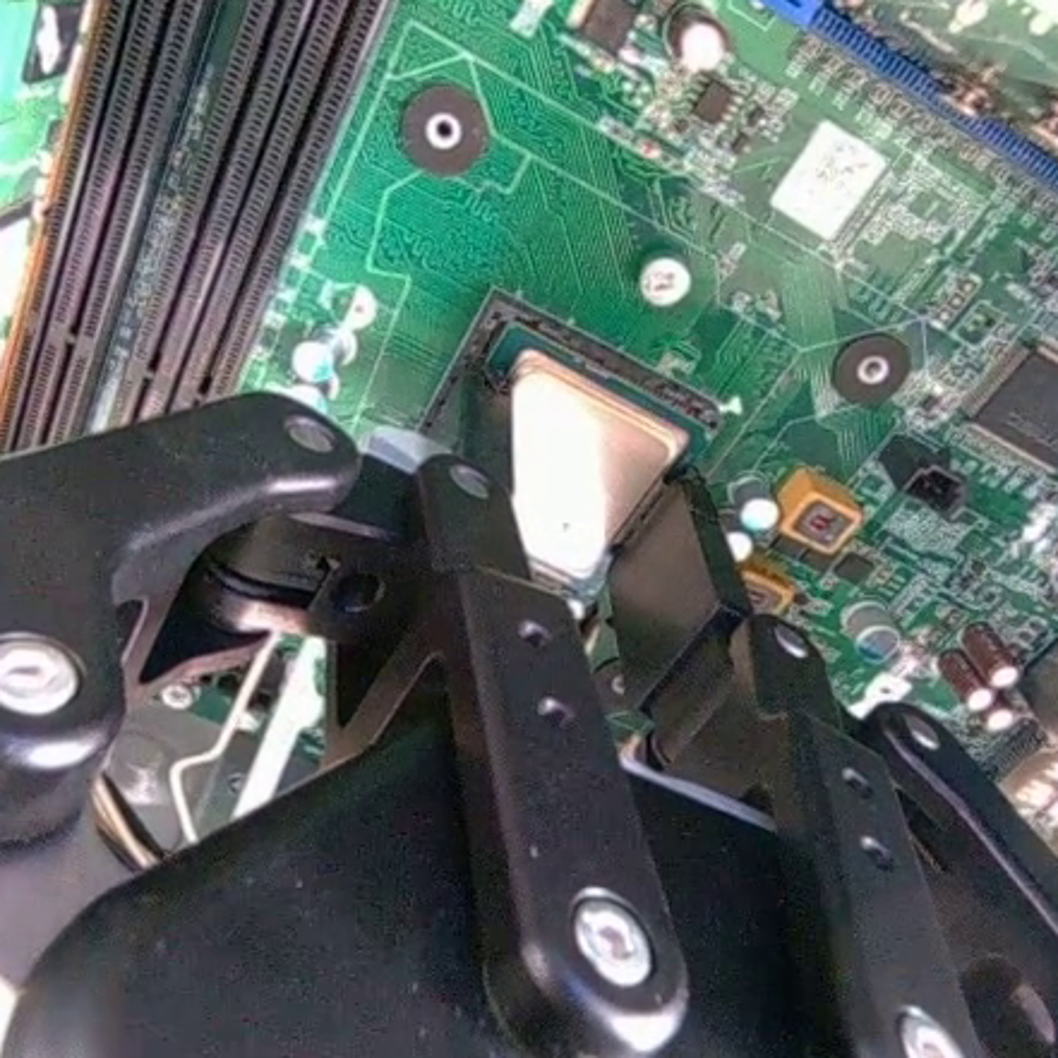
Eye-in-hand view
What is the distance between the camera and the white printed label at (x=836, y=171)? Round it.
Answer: 13cm
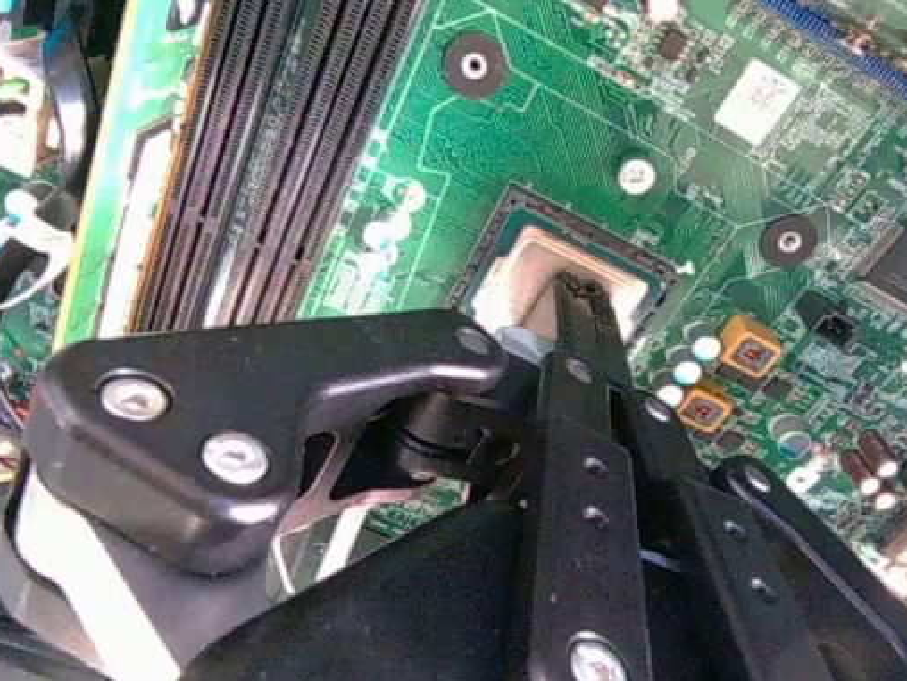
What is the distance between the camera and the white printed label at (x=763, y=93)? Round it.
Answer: 13cm
